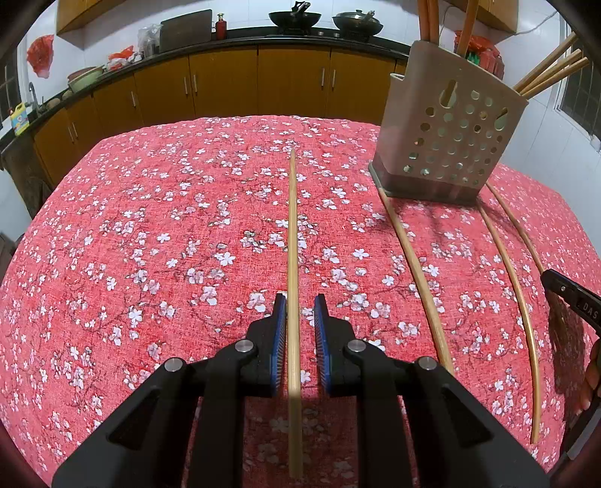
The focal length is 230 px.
Measured from the camera, the long bamboo chopstick at pixel (293,240) is 0.16 m away.
The z-distance from the camera to the red flowered tablecloth at pixel (150,225) is 0.16 m.
The camera depth at the spot at (178,290) is 0.13 m.
Straight-line distance, the beige perforated utensil holder at pixel (449,139) to the long bamboo chopstick at pixel (293,240): 0.16 m.
Of the beige perforated utensil holder at pixel (449,139) and the spot at (335,104), the camera is farther from the spot at (335,104).
Between the spot at (107,317) and the spot at (268,139), the more distant from the lens is the spot at (268,139).
